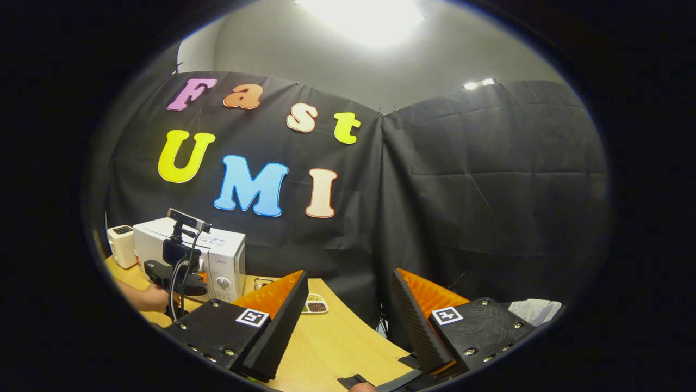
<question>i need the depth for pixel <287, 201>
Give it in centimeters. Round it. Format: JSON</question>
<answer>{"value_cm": 86}</answer>
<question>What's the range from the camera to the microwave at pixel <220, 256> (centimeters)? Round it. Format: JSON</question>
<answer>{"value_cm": 37}</answer>
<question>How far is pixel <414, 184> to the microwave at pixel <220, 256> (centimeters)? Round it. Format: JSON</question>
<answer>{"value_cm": 94}</answer>
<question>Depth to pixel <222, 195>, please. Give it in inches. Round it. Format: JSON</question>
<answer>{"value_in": 27}</answer>
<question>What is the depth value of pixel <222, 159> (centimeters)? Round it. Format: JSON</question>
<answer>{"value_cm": 69}</answer>
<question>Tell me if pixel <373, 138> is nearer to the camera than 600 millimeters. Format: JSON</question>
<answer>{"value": false}</answer>
